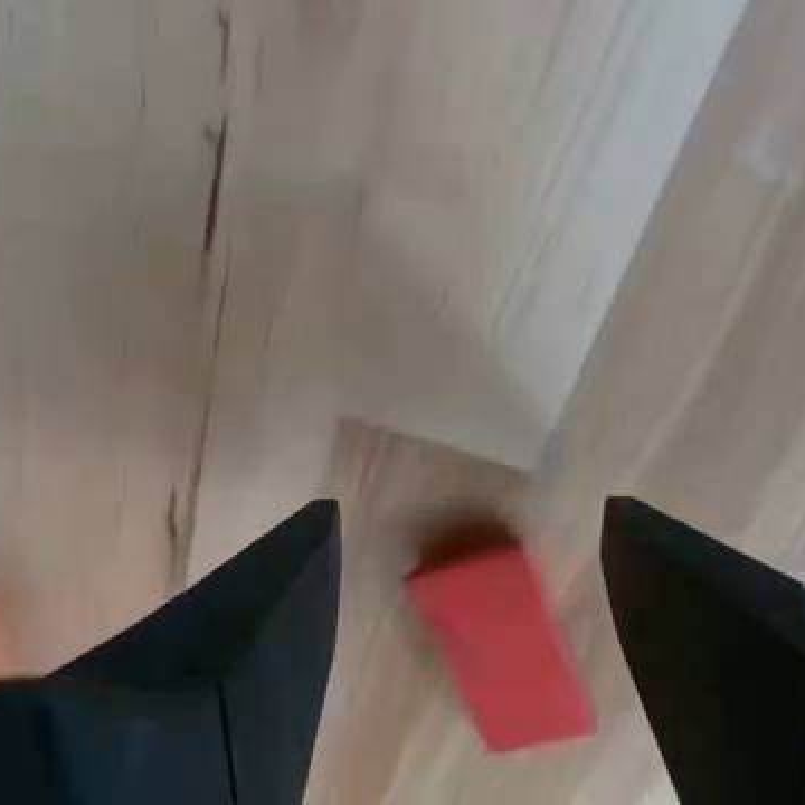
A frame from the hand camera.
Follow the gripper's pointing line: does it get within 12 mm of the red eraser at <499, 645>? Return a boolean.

False

